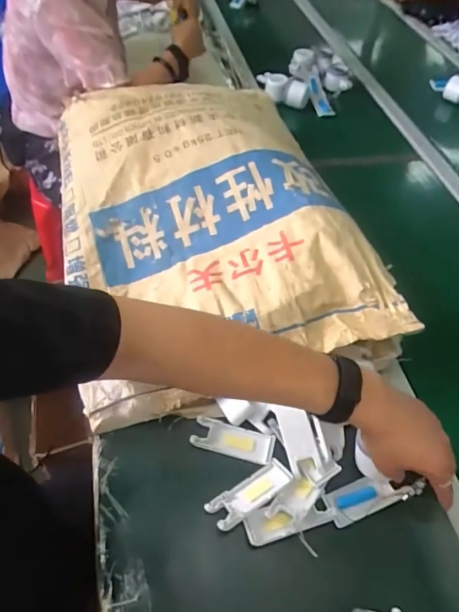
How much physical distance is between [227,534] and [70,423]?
381mm

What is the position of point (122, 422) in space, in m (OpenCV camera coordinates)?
(-0.140, 0.152, 0.558)

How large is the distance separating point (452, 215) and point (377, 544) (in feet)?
2.366

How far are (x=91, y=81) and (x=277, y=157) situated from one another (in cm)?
62.1

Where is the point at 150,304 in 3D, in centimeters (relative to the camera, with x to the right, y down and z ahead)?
(-7.1, -0.1, 38.5)

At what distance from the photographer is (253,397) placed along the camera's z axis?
1.330ft

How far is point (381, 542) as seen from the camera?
1.599ft

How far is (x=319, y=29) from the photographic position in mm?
2140

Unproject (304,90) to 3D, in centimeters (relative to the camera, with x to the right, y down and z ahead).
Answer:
(20.9, -59.9, 123.2)

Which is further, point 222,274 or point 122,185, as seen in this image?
point 122,185

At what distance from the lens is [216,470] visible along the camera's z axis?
1.782ft

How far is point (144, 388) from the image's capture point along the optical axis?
54.1cm

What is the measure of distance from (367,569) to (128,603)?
0.263 metres

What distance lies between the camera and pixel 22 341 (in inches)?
12.62

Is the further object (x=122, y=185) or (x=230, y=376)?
(x=122, y=185)

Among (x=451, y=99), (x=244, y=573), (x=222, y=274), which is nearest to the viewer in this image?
(x=244, y=573)

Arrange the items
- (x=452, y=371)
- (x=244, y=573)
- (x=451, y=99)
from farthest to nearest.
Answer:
(x=451, y=99) → (x=452, y=371) → (x=244, y=573)

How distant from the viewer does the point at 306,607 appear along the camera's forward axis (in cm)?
44.8

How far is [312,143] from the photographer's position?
128.2 cm

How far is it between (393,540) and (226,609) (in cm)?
20.3

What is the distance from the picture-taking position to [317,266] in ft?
1.999

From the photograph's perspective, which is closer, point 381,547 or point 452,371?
point 381,547

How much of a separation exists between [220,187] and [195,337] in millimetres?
420
